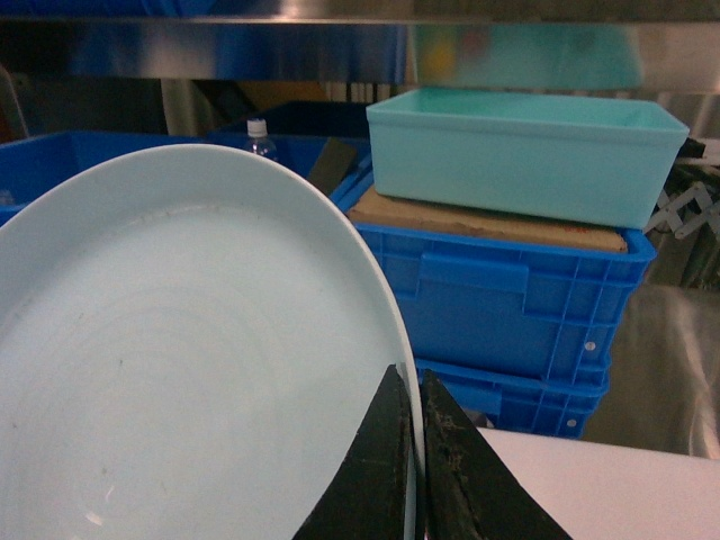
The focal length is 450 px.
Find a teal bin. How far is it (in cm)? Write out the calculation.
Location: (574, 158)
Endpoints: (371, 138), (670, 168)
Apparent size = √((670 − 371)² + (168 − 138)²) = 301 px
Physical size ≈ 30.2 cm
Depth = focal length × physical size / apparent size = 450 × 30.2 / 301 = 45.1 cm
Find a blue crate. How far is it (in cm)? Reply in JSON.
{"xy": [513, 308], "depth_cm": 46.0}
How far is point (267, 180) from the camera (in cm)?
12.1
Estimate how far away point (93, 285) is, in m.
0.15
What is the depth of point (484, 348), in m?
0.49
